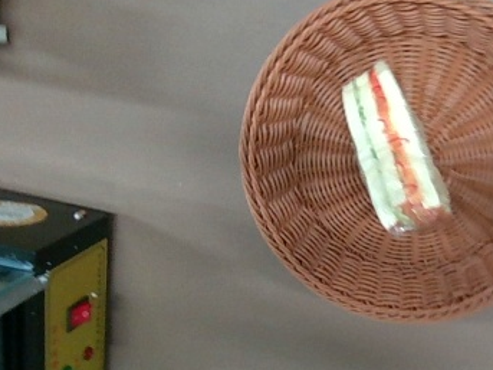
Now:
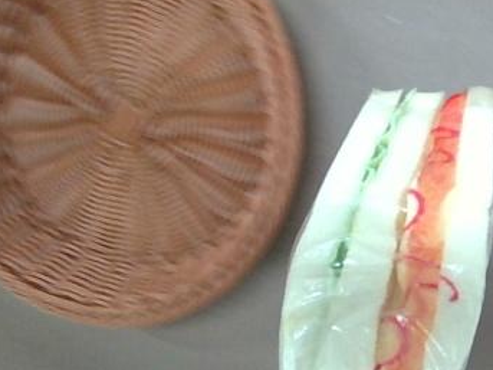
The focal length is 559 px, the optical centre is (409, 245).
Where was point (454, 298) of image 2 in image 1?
out of view
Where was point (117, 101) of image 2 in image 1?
hidden
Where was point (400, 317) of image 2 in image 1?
out of view
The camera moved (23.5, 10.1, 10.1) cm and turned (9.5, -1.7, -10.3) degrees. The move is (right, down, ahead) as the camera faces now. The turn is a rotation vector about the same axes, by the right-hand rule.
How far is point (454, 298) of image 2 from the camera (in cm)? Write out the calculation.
Same point in image 1: out of view, so can't triangulate
Depth by eye: about 13.9 cm
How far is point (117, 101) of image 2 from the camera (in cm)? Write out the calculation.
Same point in image 1: hidden, so can't triangulate
Depth by eye: about 41.9 cm
